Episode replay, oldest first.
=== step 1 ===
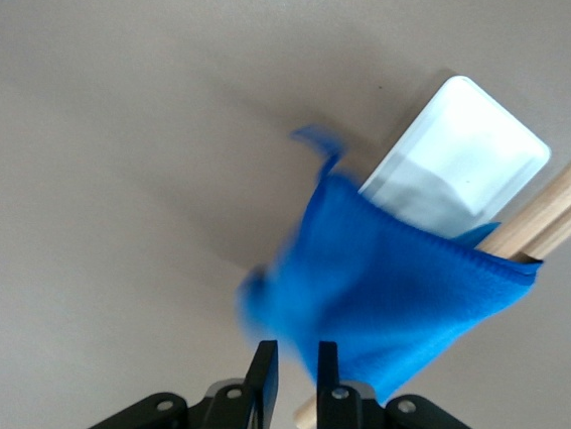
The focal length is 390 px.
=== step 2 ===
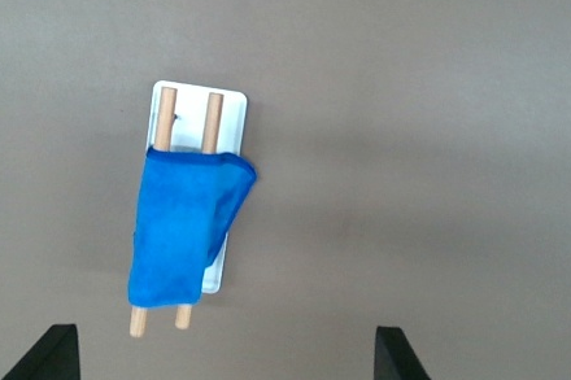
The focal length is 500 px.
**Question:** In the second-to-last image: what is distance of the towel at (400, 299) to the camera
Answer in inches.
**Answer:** 9.6 in

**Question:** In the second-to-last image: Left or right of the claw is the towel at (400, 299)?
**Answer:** right

